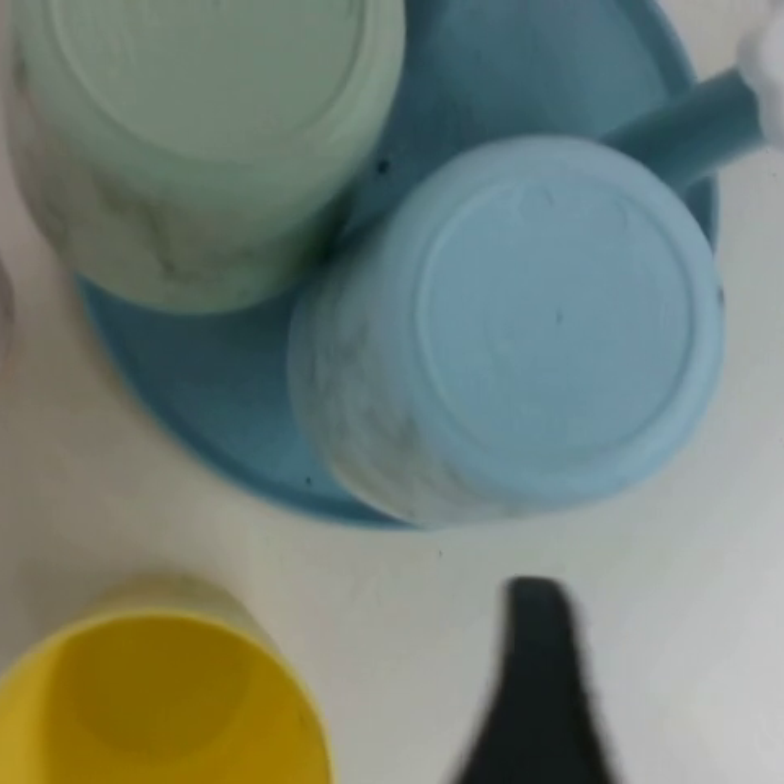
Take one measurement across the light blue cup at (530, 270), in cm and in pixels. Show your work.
Real size ≈ 6.0 cm
Edge pixels: (492, 144), (599, 497)
Size in the image = √((599 - 492)² + (497 - 144)²) = 369 px
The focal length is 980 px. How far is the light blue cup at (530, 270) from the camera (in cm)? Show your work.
Depth = focal length · real size / size in the image = 980 · 6.0 / 369 = 15.9 cm
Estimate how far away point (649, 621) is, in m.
0.318
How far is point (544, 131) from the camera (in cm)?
31.0
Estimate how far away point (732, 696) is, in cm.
32.3
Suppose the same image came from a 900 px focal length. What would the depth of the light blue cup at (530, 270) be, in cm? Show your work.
Depth = focal length · real size / size in the image = 900 · 6.0 / 369 = 14.6 cm
